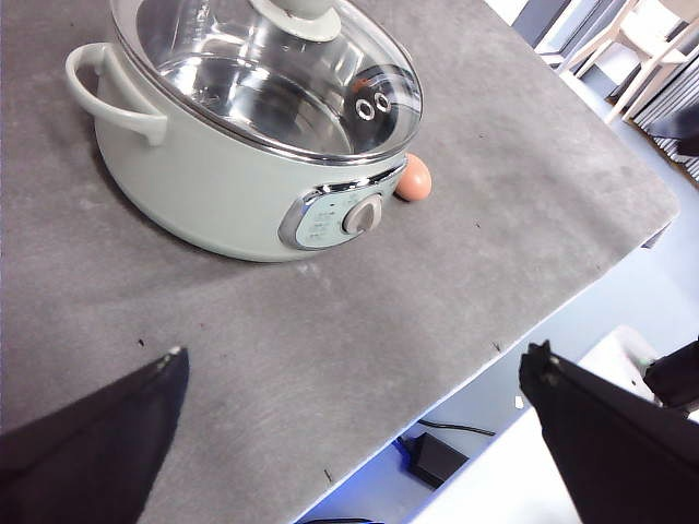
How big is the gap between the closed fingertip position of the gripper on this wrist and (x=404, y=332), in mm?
318

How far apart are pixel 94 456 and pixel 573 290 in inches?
22.86

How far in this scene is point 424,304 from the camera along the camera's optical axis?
47.6cm

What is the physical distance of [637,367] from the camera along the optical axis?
0.54 metres

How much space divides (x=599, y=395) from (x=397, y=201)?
0.46 meters

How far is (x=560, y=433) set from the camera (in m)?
0.11

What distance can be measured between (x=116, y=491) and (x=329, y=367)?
30.1 cm

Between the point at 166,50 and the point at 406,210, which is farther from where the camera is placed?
the point at 406,210

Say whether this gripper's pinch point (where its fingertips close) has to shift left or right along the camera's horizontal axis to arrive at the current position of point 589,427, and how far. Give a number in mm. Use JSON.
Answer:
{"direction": "right", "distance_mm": 48}

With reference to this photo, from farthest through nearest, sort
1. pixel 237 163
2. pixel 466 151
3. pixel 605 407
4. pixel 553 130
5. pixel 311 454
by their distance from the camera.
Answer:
1. pixel 553 130
2. pixel 466 151
3. pixel 311 454
4. pixel 237 163
5. pixel 605 407

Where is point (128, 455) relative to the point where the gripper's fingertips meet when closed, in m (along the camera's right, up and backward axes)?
(-0.046, -0.012, 0.032)

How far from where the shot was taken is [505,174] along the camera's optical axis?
0.67 metres

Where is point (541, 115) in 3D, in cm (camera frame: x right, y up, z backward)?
(30.4, 24.4, -82.5)

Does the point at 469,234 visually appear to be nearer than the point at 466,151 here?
Yes

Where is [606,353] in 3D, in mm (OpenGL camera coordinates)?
(265, -97, -530)

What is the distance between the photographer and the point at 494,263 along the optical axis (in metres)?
0.56

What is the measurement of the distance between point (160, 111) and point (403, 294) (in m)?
0.26

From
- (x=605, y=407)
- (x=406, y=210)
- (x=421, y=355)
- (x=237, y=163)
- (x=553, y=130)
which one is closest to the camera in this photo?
(x=605, y=407)

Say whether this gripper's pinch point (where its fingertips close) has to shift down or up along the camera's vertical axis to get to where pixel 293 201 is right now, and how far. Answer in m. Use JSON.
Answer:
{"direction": "up", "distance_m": 0.069}

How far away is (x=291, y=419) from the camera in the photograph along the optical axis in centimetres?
35.8

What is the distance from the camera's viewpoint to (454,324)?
47.6 cm

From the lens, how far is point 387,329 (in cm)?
44.1

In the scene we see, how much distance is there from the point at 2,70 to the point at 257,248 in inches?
11.23

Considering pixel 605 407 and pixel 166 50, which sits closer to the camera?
pixel 605 407

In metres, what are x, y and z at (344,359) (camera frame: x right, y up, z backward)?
(-0.011, -0.080, -0.405)

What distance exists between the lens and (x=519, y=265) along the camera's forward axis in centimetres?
57.2

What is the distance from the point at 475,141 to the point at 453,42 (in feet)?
0.85
